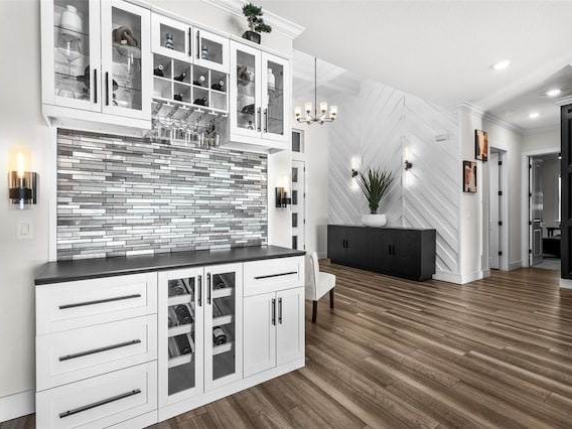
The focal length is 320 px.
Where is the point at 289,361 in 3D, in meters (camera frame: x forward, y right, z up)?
(2.32, 0.03, -1.08)

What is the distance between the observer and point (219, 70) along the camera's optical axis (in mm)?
2299

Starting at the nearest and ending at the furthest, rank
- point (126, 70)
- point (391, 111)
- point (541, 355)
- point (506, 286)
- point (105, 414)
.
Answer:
point (105, 414), point (126, 70), point (541, 355), point (506, 286), point (391, 111)

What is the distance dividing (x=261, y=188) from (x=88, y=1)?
1.69 m

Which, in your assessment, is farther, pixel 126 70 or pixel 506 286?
pixel 506 286

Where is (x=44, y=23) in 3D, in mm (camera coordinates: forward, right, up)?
(1782, -1329, 1053)

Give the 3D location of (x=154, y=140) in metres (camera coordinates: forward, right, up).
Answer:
(2.35, -0.96, 0.54)

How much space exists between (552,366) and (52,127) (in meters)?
3.89

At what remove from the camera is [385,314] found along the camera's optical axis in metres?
3.56

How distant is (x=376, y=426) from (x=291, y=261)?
1.13 m

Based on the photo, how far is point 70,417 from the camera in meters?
1.60

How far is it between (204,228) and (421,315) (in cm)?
260

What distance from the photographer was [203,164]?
258 cm

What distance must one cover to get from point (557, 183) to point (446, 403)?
10.3m

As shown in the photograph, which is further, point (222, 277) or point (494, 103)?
point (494, 103)

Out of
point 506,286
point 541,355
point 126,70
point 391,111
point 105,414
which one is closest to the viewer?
point 105,414

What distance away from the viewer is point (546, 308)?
379cm

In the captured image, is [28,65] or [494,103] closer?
[28,65]

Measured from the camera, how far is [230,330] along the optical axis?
81.9 inches

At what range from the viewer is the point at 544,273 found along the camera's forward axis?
595 cm

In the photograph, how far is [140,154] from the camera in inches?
91.2

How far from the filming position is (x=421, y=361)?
2.47 metres

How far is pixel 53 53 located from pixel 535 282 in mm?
6781
